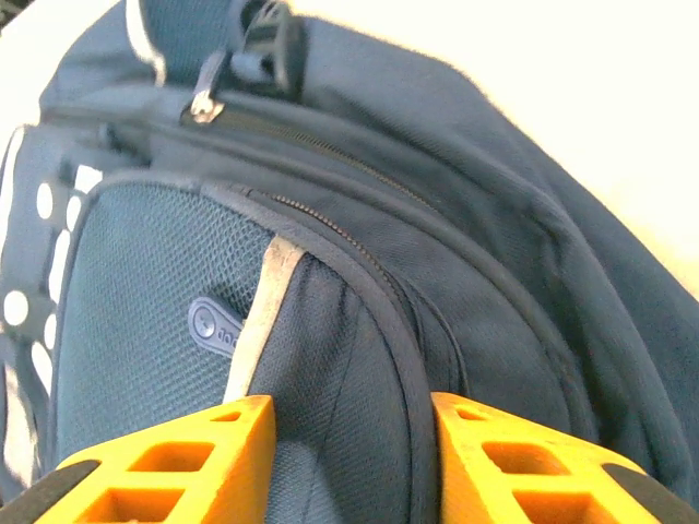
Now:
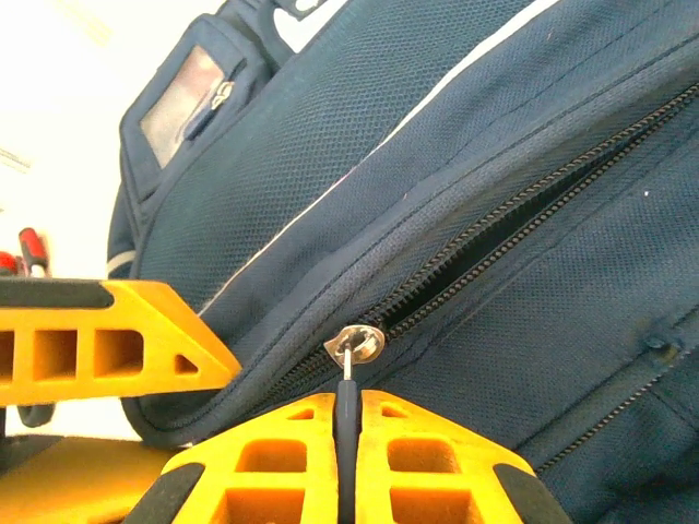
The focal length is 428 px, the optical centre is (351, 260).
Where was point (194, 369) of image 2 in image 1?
moved
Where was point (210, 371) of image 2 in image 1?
moved
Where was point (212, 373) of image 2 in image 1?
moved
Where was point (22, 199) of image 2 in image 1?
out of view
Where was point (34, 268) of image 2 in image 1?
out of view
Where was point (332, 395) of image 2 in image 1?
on the gripper
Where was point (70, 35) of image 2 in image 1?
out of view
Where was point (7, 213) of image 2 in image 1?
out of view
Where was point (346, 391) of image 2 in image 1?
moved
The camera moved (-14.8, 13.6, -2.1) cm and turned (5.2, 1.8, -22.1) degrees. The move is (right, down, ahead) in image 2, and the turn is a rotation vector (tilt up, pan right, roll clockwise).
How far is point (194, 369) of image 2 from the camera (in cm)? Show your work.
In image 1: it moved, so can't triangulate
Depth ≈ 10.7 cm
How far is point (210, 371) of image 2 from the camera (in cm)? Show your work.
In image 1: it moved, so can't triangulate
Depth ≈ 10.7 cm
